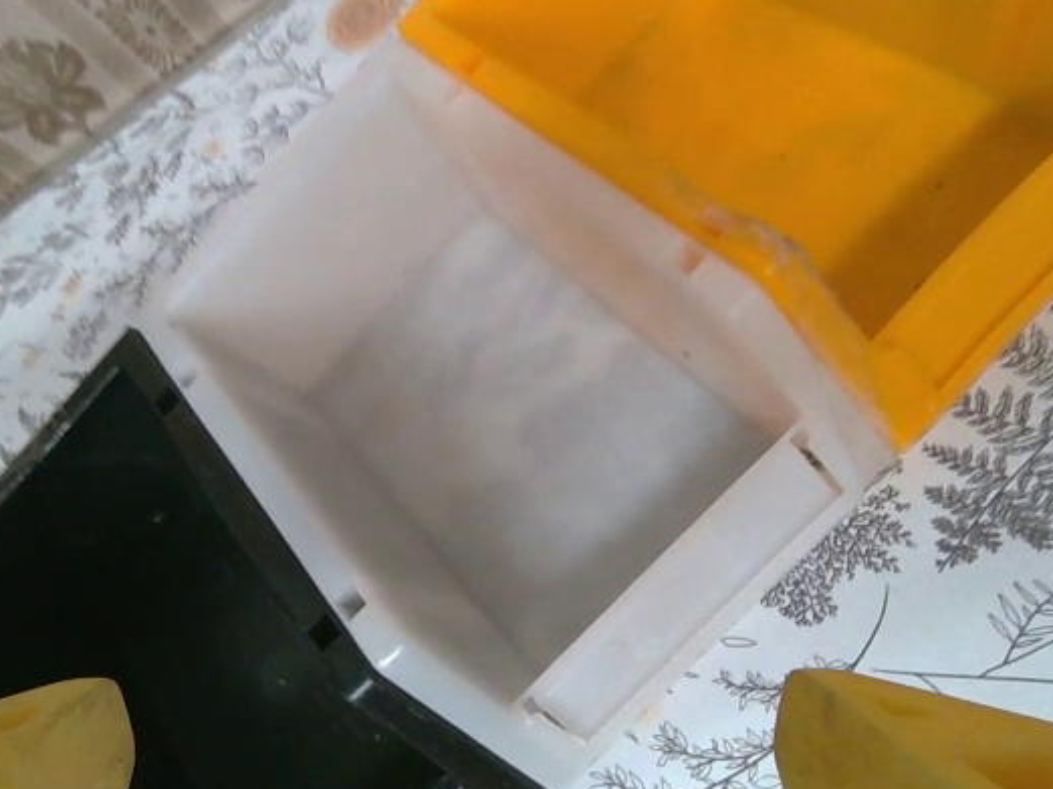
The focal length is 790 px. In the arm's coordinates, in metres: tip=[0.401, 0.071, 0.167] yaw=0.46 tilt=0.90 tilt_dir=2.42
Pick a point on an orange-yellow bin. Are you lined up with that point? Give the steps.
Orange-yellow bin: pixel (862, 89)
Going straight down, the gripper lands at: (683, 710)
Offset right in the image: about 0.080 m
Offset up in the image: about 0.186 m
Image right, in the arm's axes = (cos(yaw), sin(yaw)) = (cos(0.46), sin(0.46)) = (0.896, 0.444)
Image up, in the arm's axes = (-sin(yaw), cos(yaw)) = (-0.444, 0.896)
Move = offset right * image right + offset up * image up = 0.080 * (0.896, 0.444) + 0.186 * (-0.444, 0.896) = (-0.011, 0.202) m
Goal = tip + move = (0.401, 0.071) + (-0.011, 0.202) = (0.390, 0.273) m
Distance to move = sqrt((-0.011)^2 + 0.202^2) = 0.202 m
Lined up (within 0.02 m)? 0.202 >= 0.02, so no
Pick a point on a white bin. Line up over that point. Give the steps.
White bin: pixel (533, 436)
Going straight down, the gripper lands at: (683, 710)
Offset right in the image: about -0.039 m
Offset up in the image: about 0.088 m
Image right, in the arm's axes = (cos(yaw), sin(yaw)) = (cos(0.46), sin(0.46)) = (0.896, 0.444)
Image up, in the arm's axes = (-sin(yaw), cos(yaw)) = (-0.444, 0.896)
Move = offset right * image right + offset up * image up = -0.039 * (0.896, 0.444) + 0.088 * (-0.444, 0.896) = (-0.074, 0.062) m
Goal = tip + move = (0.401, 0.071) + (-0.074, 0.062) = (0.327, 0.133) m
Distance to move = sqrt((-0.074)^2 + 0.062^2) = 0.097 m
Lined up to begin with (within 0.02 m)? 0.097 >= 0.02, so no
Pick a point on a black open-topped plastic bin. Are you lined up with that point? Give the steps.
Black open-topped plastic bin: pixel (122, 557)
Going straight down, the gripper lands at: (683, 710)
Offset right in the image: about -0.189 m
Offset up in the image: about 0.055 m
Image right, in the arm's axes = (cos(yaw), sin(yaw)) = (cos(0.46), sin(0.46)) = (0.896, 0.444)
Image up, in the arm's axes = (-sin(yaw), cos(yaw)) = (-0.444, 0.896)
Move = offset right * image right + offset up * image up = -0.189 * (0.896, 0.444) + 0.055 * (-0.444, 0.896) = (-0.194, -0.035) m
Goal = tip + move = (0.401, 0.071) + (-0.194, -0.035) = (0.207, 0.036) m
Distance to move = sqrt((-0.194)^2 + (-0.035)^2) = 0.197 m
Lined up (within 0.02 m)? 0.197 >= 0.02, so no
